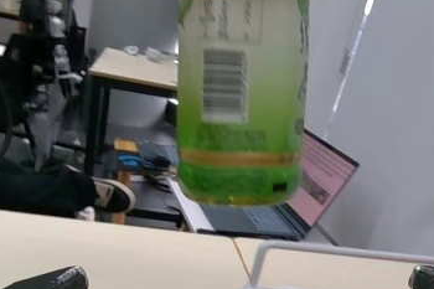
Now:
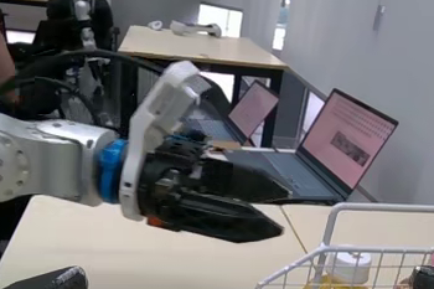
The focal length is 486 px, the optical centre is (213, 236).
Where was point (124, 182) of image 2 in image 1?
moved
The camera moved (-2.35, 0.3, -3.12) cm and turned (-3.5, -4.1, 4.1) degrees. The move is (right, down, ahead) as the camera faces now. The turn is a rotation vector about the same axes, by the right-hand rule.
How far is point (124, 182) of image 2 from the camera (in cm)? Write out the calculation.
In image 1: it moved, so can't triangulate
Estimated depth ~ 33.0 cm
